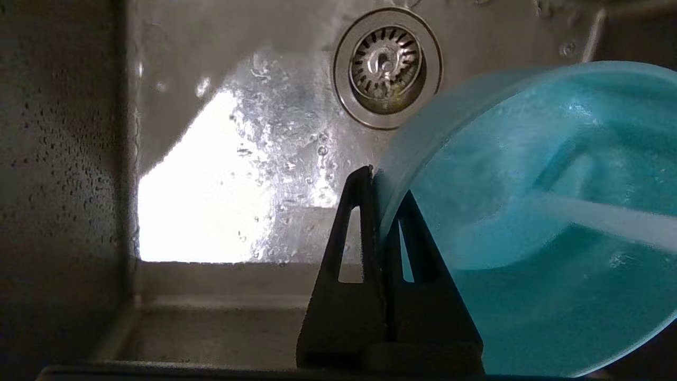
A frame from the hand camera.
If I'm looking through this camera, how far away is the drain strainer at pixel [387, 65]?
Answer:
Estimated at 34.0 cm.
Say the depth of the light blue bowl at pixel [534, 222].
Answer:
The light blue bowl at pixel [534, 222] sits about 17.3 cm away.
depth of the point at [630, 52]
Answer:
About 34.3 cm.
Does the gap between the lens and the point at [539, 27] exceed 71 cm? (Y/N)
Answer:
N
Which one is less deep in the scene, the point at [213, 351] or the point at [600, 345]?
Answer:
The point at [600, 345].
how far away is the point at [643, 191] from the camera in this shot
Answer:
14.2 cm, roughly.
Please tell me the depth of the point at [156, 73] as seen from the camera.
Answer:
29.8 cm or so.
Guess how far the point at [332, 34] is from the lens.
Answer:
I'd estimate 31.9 cm.
